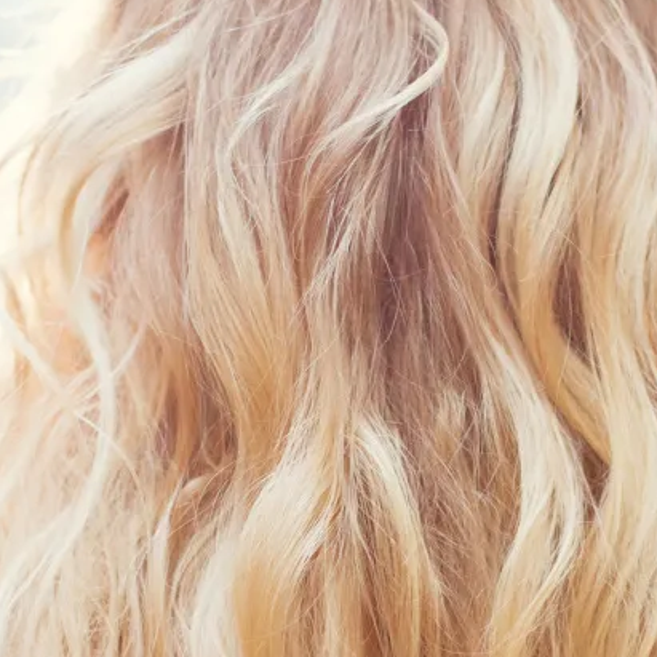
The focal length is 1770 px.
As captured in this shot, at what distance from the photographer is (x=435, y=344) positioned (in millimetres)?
1462

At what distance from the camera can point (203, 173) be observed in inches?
57.1

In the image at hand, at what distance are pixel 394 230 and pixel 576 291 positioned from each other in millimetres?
162

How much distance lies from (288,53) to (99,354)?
30 cm

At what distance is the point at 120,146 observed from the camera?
4.83ft

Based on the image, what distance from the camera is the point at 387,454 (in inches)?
56.0

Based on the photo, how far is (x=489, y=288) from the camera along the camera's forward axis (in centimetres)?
144

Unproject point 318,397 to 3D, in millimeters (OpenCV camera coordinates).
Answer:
(-8, 55, 1431)

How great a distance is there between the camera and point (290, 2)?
4.86ft

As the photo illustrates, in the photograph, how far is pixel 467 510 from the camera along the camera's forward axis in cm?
143

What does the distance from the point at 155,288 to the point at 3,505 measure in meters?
0.22

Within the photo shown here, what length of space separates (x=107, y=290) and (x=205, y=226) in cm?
13

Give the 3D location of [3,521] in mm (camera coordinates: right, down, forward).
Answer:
(-270, 161, 1488)

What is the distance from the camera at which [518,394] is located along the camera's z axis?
1.43 metres

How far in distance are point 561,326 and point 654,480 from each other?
15 cm

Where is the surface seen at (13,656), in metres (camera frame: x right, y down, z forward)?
(-0.25, 0.26, 1.44)

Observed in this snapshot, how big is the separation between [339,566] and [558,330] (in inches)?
10.5

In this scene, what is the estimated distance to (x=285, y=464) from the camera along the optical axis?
142 cm
